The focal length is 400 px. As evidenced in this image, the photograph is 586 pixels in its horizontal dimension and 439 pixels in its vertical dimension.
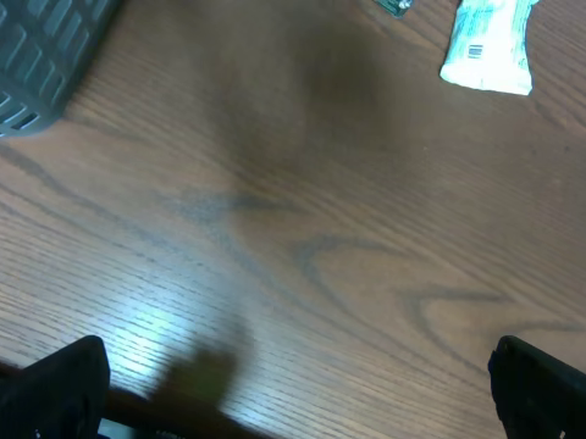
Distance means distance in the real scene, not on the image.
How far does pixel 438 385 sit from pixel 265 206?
22.8 centimetres

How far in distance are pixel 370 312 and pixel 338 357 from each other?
0.048 meters

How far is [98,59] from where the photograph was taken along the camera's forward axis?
1.028 feet

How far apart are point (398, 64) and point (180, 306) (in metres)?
0.289

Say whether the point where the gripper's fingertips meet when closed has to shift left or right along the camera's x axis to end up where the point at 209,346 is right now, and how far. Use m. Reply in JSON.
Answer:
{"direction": "left", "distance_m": 0.067}

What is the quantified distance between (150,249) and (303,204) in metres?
0.130

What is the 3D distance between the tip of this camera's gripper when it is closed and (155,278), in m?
0.246

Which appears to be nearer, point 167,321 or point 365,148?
point 167,321

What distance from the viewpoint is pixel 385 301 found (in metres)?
0.353

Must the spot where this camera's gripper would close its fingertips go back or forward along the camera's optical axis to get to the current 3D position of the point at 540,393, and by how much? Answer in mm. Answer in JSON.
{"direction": "back", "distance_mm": 19}

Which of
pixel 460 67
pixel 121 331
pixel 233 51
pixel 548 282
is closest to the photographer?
pixel 121 331

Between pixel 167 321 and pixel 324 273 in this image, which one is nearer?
pixel 167 321

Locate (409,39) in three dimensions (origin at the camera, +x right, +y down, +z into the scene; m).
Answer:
(0.109, -0.169, 0.370)

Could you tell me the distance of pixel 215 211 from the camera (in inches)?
12.87

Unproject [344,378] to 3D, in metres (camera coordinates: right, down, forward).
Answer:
(0.045, 0.138, 0.343)

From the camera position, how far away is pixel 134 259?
1.026ft

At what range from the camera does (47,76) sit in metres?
0.247

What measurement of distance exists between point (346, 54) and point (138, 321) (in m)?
0.288

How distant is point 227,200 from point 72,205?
11.9 centimetres

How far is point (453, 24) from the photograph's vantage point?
1.241 ft

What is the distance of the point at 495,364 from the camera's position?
9.4 cm

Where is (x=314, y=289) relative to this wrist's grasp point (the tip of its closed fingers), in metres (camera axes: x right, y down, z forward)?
(0.019, 0.026, 0.246)

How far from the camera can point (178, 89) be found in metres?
0.325

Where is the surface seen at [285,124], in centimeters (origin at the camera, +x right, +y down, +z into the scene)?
(-0.7, -8.1, 34.2)

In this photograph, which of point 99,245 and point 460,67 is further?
point 460,67

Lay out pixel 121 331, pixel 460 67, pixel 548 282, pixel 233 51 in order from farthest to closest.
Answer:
pixel 548 282, pixel 460 67, pixel 233 51, pixel 121 331

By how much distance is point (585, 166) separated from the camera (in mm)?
403
